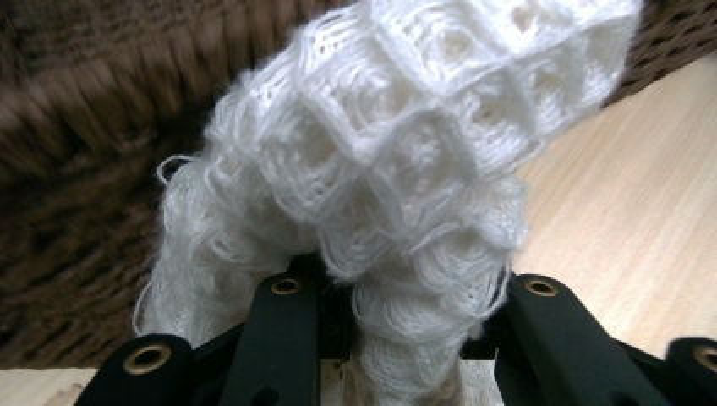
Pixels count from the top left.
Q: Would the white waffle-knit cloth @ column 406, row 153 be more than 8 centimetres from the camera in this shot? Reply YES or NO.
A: NO
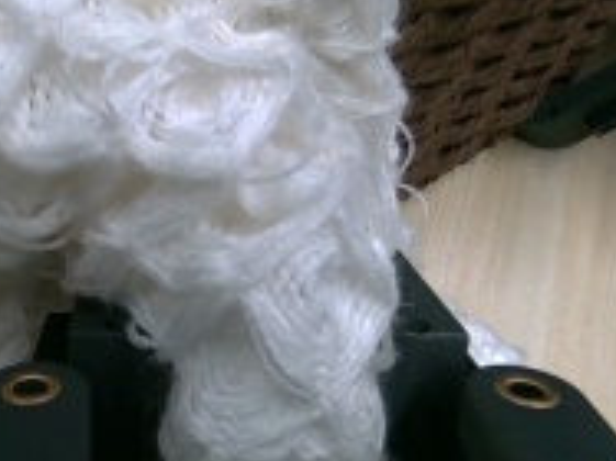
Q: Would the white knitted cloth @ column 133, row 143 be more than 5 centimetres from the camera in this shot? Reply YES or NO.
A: YES
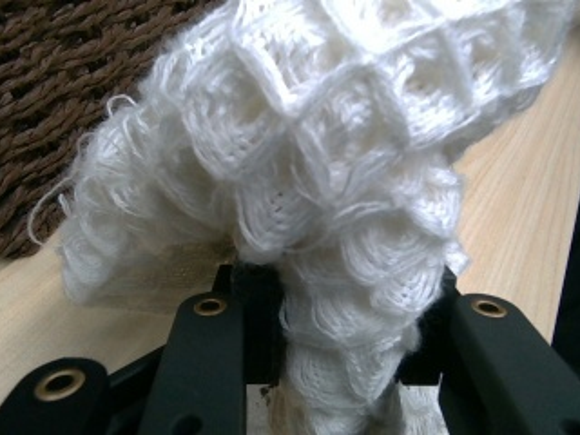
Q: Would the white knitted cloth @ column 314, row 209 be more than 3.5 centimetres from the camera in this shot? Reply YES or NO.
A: YES
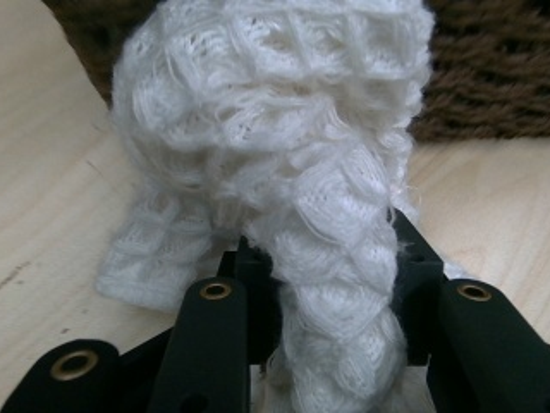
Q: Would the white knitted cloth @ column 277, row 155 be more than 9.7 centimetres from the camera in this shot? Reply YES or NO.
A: NO
